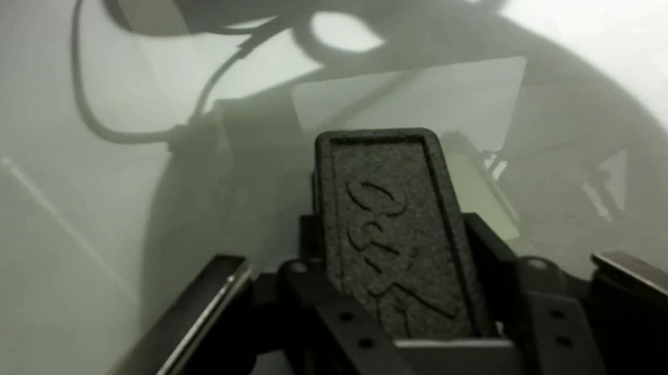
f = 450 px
**Question:** Find out if the spot at (368,369) is farther than 0.1 m from the camera
True or false?
**Answer:** False.

**Question:** Tell me if the spot at (264,301) is farther away than the spot at (409,256). True or false?
**Answer:** False.

**Question:** Find the difference in distance from the camera, the duster at (393,220) versus the spot at (273,288). I need it in m. Roughly is fine. Leave out the unit.
**Answer:** 0.04

**Question:** Next, the distance between the duster at (393,220) and the spot at (467,314). I need it in m. Roughly is fine. Leave out the unit.
**Answer:** 0.04

**Question:** Range to the spot at (460,372)? I need it in m. Roughly is fine. Leave out the unit.
**Answer:** 0.09

**Question:** Give me the range from the camera to the spot at (467,314). I need it in m. Roughly is fine. Leave out the unit.
**Answer:** 0.13

**Question:** Looking at this photo, what's the depth of the spot at (443,330)? I need it in m. Roughly is fine. Leave out the unit.
**Answer:** 0.13

**Question:** The spot at (443,330) to the spot at (368,369), how far? I need it in m. Roughly is fine. Leave out the unit.
**Answer:** 0.06

